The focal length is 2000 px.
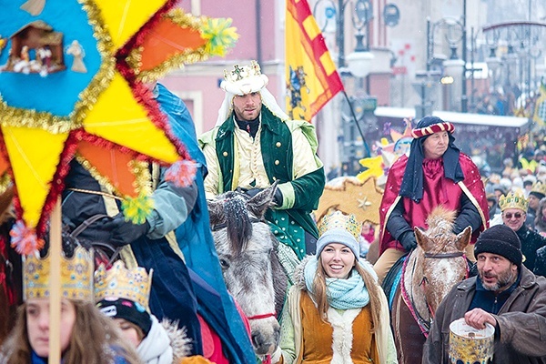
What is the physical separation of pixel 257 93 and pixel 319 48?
31.3ft

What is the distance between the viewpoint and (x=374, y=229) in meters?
24.6

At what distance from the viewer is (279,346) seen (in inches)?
461

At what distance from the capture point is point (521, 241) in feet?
57.7

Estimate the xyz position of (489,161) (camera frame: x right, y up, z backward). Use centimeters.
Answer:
(610, 58, -5636)

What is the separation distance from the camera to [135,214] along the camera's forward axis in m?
6.65

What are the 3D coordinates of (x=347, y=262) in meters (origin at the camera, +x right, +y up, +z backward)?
(0.44, -0.48, -11.94)

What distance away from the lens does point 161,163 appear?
665 centimetres

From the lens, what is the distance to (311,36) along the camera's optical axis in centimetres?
2287

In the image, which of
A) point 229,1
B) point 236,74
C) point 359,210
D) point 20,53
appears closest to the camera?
point 20,53

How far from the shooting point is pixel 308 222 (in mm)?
13637

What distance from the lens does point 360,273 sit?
1201 cm

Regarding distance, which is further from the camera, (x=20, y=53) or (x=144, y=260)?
(x=144, y=260)

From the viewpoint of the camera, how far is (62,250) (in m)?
7.23

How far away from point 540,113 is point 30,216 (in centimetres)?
5175

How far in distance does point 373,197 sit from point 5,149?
1489cm

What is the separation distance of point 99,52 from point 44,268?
794 millimetres

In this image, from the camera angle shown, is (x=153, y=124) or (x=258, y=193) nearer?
(x=153, y=124)

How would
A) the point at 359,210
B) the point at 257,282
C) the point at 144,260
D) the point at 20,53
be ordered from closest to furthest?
the point at 20,53
the point at 144,260
the point at 257,282
the point at 359,210

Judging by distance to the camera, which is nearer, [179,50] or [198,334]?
[179,50]

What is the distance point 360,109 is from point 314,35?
2804 cm

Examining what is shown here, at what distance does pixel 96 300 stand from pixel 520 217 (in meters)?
11.2

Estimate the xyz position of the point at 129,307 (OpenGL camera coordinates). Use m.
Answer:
(-0.52, -0.45, -7.19)
